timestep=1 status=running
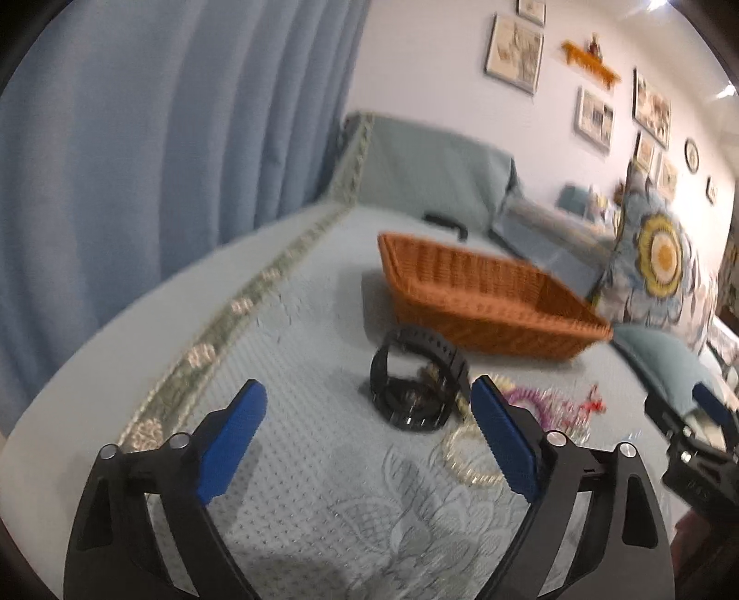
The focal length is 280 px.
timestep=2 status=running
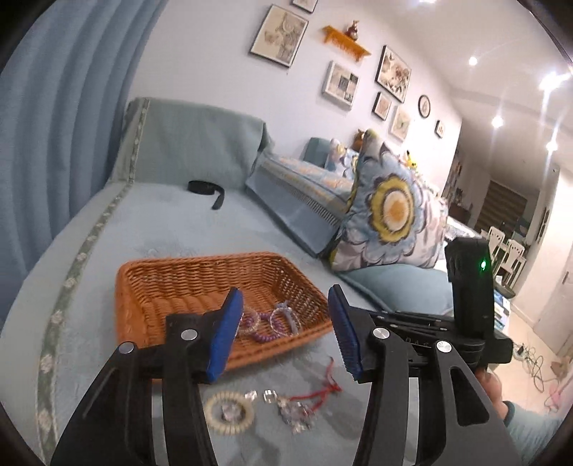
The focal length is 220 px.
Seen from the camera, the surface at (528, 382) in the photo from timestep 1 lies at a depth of 24.2 centimetres.
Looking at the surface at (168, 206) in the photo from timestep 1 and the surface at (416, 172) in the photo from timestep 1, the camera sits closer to the surface at (168, 206) in the photo from timestep 1.
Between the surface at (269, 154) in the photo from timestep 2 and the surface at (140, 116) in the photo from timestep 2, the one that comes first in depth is the surface at (140, 116) in the photo from timestep 2.
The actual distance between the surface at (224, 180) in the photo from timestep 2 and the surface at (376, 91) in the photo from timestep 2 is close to 152.8 centimetres.
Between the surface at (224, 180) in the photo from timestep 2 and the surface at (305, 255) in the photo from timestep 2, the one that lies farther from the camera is the surface at (224, 180) in the photo from timestep 2.
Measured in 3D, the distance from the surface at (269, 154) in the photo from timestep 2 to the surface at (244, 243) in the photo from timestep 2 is 75.9 centimetres.
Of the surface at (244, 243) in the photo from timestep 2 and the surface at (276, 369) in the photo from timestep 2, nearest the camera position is the surface at (276, 369) in the photo from timestep 2.
